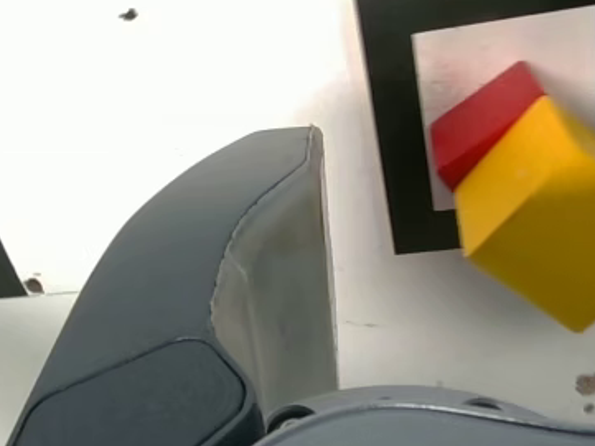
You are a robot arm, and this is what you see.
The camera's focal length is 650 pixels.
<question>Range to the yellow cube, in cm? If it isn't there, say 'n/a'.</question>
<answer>about 15.7 cm</answer>
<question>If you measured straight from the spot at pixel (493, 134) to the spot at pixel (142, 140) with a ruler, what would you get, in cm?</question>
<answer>about 13.4 cm</answer>
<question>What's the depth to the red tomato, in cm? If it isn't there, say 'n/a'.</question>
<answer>n/a</answer>
